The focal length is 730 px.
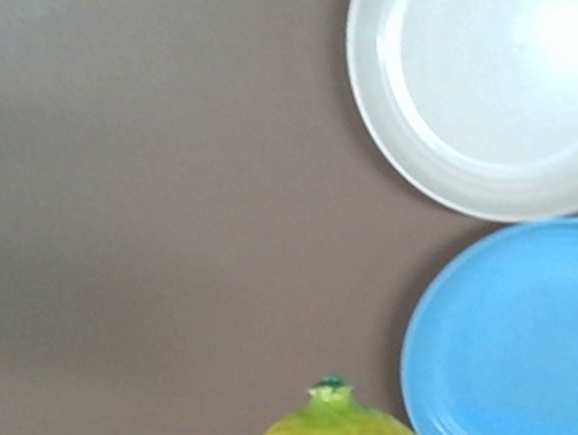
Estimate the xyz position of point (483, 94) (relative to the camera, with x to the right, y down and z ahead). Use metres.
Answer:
(0.115, -0.073, 0.423)

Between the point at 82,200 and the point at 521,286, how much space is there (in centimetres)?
27.9

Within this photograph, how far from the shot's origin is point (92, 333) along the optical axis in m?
0.490

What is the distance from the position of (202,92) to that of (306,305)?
14.5cm

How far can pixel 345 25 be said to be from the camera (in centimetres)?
43.3

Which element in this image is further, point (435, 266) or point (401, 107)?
point (435, 266)

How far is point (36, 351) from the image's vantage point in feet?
1.630

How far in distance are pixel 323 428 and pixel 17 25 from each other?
0.378m

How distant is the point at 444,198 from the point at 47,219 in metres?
0.247

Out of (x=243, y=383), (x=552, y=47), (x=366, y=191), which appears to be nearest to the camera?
(x=552, y=47)

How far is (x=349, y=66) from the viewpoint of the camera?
0.417 metres

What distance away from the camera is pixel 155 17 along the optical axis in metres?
0.446

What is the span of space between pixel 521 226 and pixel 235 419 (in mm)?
229

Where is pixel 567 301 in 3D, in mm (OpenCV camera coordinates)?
(179, 53, 442)

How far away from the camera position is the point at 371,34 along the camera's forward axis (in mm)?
417

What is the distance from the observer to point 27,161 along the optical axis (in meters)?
0.472

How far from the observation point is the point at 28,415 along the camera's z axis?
0.507m

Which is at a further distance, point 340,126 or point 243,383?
point 243,383

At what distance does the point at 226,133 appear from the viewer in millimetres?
454

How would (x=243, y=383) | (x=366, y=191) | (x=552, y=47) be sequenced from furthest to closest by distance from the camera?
1. (x=243, y=383)
2. (x=366, y=191)
3. (x=552, y=47)

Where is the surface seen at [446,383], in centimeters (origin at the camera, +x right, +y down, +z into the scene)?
(10.3, 10.9, 45.9)

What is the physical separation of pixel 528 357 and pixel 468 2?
223 mm

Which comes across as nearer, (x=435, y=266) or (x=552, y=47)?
(x=552, y=47)
